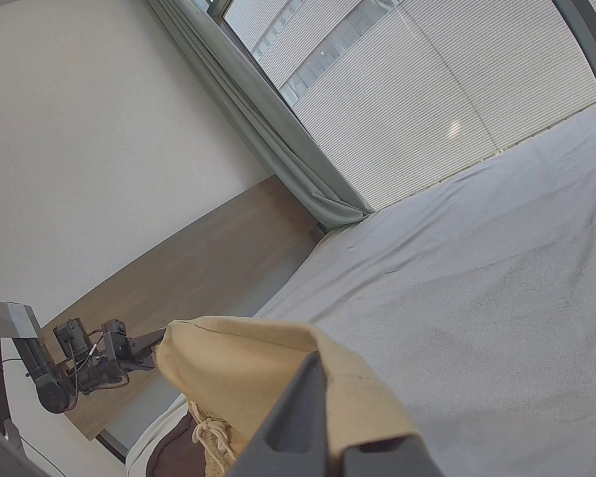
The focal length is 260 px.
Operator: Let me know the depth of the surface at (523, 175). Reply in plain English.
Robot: It's roughly 53.8 centimetres from the lens.
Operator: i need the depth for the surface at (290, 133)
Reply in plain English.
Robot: Roughly 124.3 centimetres.
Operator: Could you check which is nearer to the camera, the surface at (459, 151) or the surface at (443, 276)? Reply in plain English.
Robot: The surface at (443, 276).
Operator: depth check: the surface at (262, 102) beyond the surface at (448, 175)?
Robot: yes
